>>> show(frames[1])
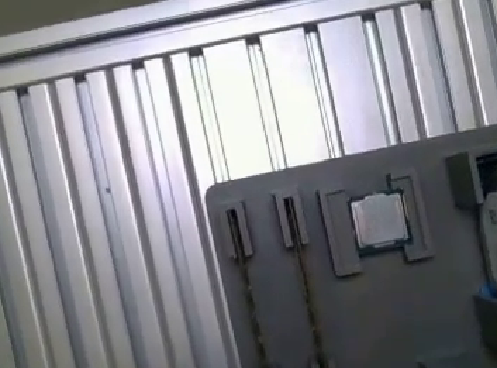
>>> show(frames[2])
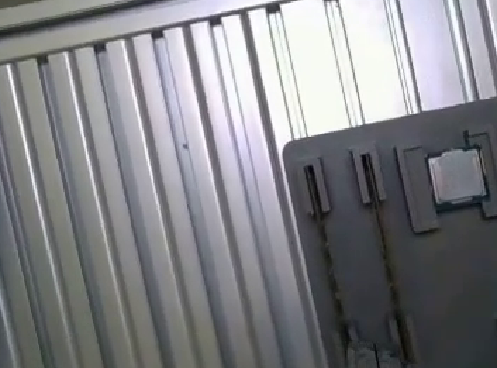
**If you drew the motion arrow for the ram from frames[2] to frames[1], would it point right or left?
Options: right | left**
left

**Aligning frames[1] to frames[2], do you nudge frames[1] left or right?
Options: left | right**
right

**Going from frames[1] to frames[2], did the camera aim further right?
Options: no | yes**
no

